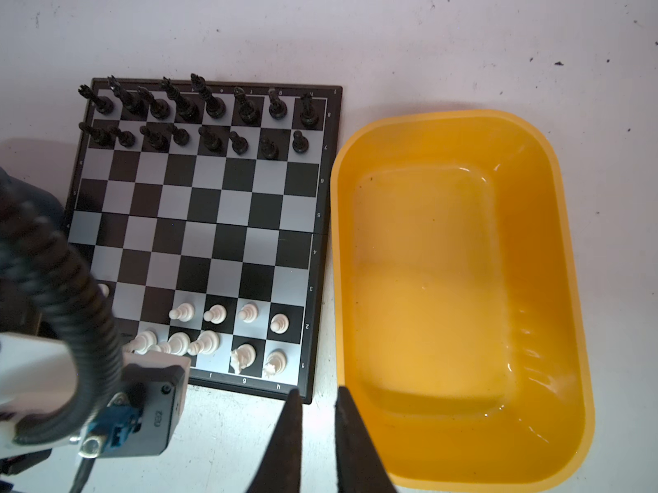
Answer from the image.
(1) What is the depth value of the spot at (186, 160)? A rough figure will do.
Solution: 0.28 m
(2) What is the depth value of the spot at (249, 288)? A rough figure will do.
Solution: 0.26 m
(3) What is the depth value of the spot at (443, 411)? A rough figure will do.
Solution: 0.25 m
(4) What is the depth value of the spot at (390, 360)? A rough figure will do.
Solution: 0.26 m
(5) What is the depth value of the spot at (146, 270)? A rough figure will do.
Solution: 0.26 m
(6) What is the depth value of the spot at (610, 271)? A rough figure will do.
Solution: 0.26 m
